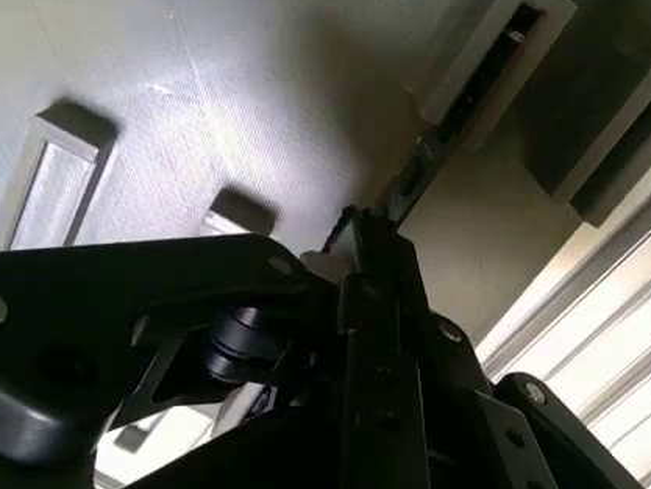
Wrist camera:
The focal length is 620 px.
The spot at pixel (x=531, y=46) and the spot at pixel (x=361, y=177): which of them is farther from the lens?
spot at pixel (x=361, y=177)
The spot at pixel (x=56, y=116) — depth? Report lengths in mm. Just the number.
157
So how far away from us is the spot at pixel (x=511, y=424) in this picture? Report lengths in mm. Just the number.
91
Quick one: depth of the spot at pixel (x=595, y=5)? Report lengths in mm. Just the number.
143
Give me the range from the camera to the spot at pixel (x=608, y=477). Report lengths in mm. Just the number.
92
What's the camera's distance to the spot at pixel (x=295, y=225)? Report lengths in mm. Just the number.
171
